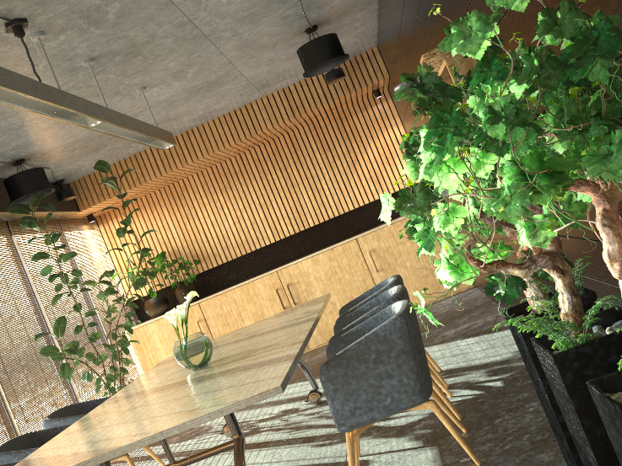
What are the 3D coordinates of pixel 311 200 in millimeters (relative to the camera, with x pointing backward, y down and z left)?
(-11201, -480, -10)

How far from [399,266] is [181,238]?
3.35 m

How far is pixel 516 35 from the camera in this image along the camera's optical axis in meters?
3.36

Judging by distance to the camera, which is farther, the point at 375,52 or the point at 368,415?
the point at 375,52

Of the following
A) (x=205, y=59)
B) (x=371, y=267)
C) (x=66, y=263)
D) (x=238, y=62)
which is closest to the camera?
(x=205, y=59)

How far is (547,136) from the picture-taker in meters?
2.10

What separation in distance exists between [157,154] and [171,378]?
5.29 meters

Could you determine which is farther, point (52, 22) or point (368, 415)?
point (52, 22)

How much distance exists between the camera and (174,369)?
240 inches

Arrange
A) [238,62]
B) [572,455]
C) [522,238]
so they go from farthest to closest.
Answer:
[238,62]
[572,455]
[522,238]

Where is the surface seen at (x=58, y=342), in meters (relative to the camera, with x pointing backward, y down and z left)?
(-8.73, 1.30, 2.99)

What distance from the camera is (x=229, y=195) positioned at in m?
11.3

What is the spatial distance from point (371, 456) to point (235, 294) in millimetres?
5932

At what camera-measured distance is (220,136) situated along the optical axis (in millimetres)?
10254

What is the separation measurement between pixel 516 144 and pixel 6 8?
3.71 meters

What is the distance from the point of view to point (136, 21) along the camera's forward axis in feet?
18.2

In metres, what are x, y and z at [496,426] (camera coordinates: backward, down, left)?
(-4.63, 1.19, -1.13)

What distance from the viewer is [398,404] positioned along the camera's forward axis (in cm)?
418

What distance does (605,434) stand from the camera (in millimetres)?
2338

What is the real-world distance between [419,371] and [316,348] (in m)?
6.56

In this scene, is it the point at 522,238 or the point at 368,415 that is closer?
the point at 522,238

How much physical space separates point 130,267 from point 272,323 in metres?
5.42

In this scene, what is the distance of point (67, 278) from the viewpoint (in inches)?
349
